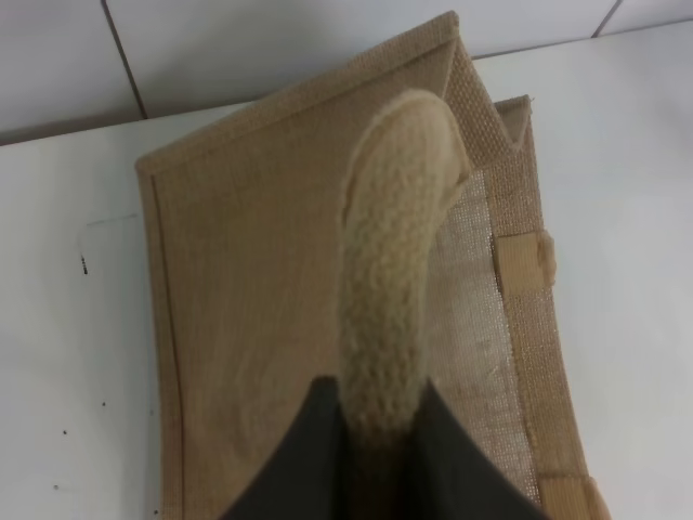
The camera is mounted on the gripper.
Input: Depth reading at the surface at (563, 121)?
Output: 18.8 in
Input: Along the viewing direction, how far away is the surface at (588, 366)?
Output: 17.1 in
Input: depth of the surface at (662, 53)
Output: 19.9 in
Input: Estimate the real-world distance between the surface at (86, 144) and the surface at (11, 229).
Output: 3.0 in
